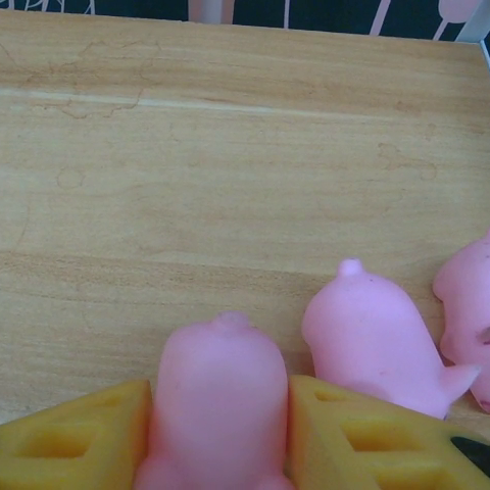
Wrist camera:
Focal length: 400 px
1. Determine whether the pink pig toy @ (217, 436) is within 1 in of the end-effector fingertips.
Yes
